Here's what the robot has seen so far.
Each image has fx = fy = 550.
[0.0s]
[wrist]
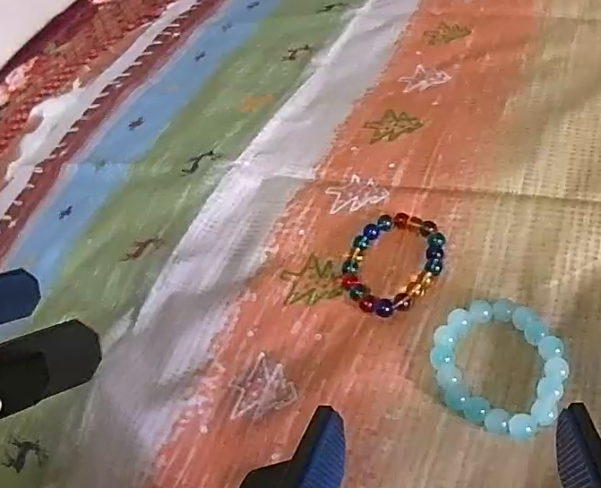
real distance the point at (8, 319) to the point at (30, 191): 38.9 cm
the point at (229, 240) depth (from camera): 35.5 cm
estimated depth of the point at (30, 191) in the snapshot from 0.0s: 52.9 cm
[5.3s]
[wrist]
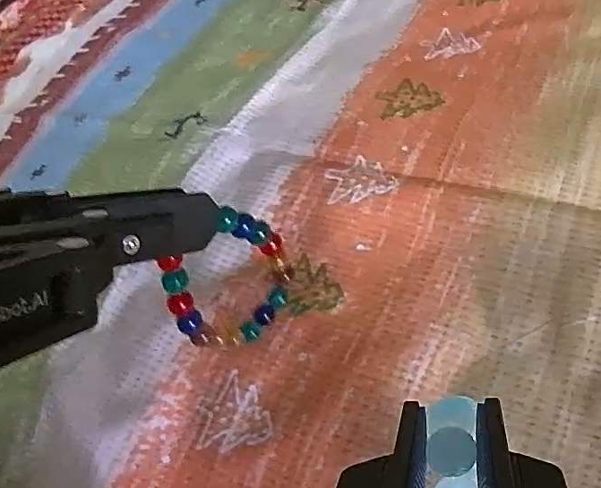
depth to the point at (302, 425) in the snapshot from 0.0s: 25.1 cm
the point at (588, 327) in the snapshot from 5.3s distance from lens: 19.8 cm
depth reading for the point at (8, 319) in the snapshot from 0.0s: 19.1 cm
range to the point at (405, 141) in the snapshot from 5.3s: 29.6 cm
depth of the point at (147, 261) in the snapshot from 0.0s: 37.0 cm
